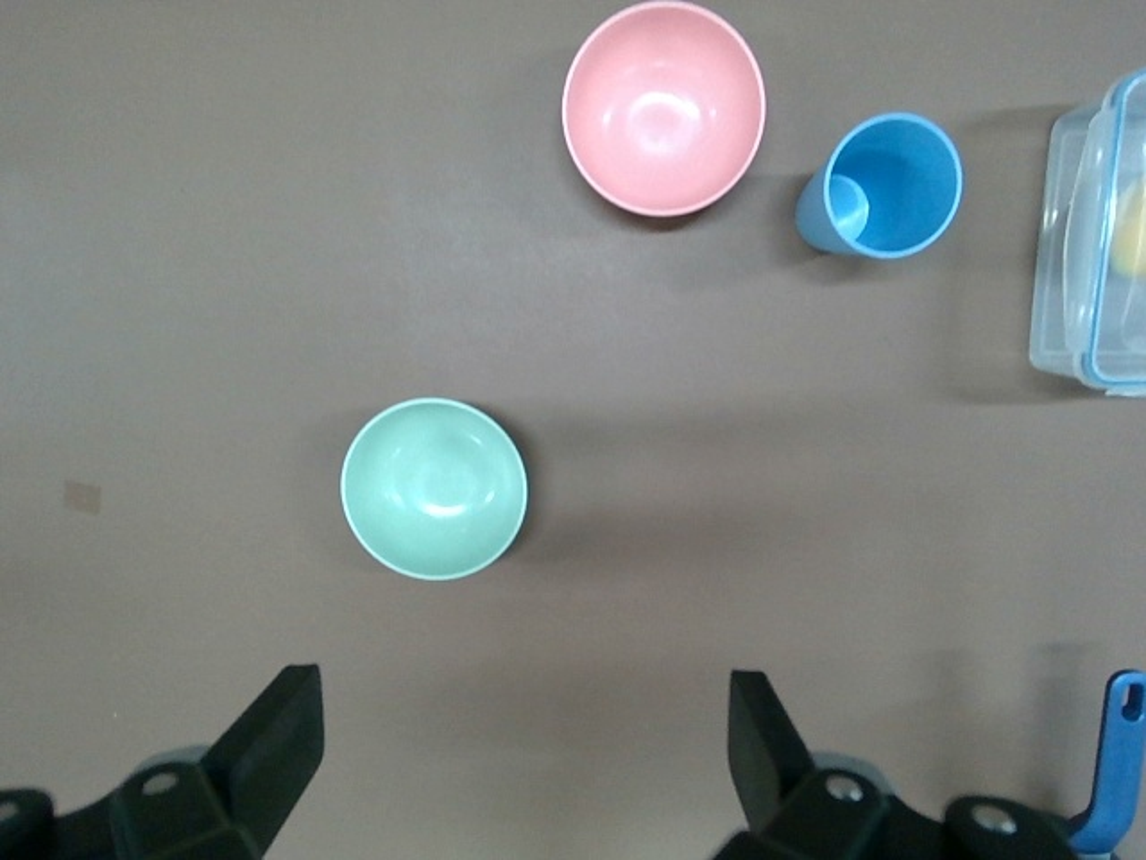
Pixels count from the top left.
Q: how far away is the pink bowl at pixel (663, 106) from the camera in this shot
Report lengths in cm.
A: 49.4 cm
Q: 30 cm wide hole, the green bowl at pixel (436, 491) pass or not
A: yes
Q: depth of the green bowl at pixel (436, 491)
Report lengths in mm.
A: 551 mm
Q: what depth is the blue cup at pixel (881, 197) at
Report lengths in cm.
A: 49.2 cm
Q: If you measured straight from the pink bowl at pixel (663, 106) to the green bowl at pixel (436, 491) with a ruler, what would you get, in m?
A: 0.335 m
